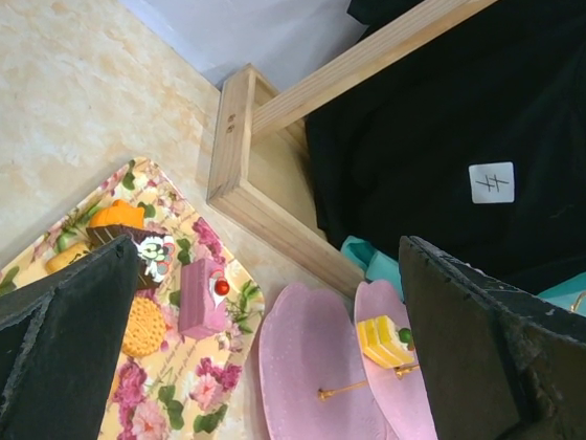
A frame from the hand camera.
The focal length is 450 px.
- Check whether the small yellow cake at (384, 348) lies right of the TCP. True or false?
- True.
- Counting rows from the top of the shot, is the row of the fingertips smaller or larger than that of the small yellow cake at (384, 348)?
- Smaller.
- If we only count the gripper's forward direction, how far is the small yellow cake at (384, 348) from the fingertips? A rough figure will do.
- 8 centimeters.
